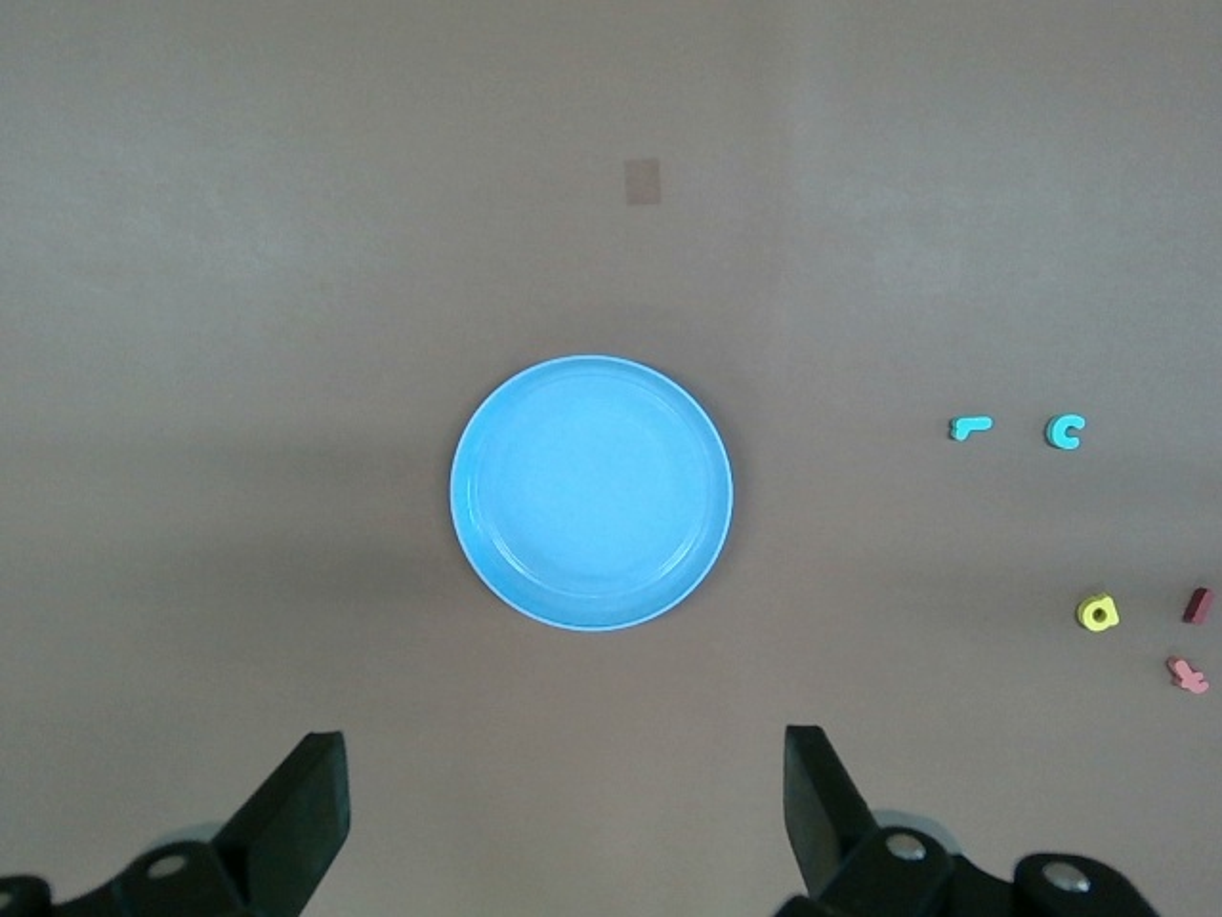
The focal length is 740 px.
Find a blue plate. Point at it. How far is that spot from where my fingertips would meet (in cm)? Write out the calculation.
Where the fingertips would meet: at (570, 746), depth ≈ 16.4 cm
Blue plate: at (592, 488), depth ≈ 53.8 cm
Forward = object depth − fingertip depth = 53.8 − 16.4 = 37.4 cm
Right of the fingertips ≈ -0.7 cm
Down from the fingertips ≈ -4.7 cm
Distance = √(forward² + right² + down²) = √(37.4² + (-0.7)² + (-4.7)²) = 37.7 cm
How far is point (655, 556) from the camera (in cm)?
54.4
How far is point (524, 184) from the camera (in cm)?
50.3
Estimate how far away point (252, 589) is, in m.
0.560
